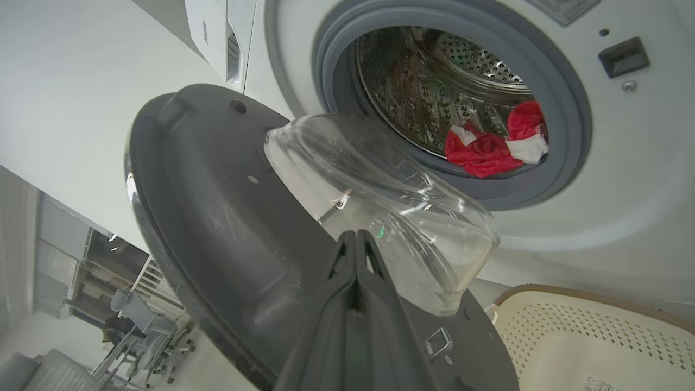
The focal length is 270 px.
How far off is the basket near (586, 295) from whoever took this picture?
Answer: About 403 mm
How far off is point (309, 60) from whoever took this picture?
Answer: About 329 mm
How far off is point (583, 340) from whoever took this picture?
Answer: About 441 mm
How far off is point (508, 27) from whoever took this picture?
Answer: About 187 mm
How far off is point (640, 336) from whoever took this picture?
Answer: About 346 mm
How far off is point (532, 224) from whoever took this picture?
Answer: About 366 mm
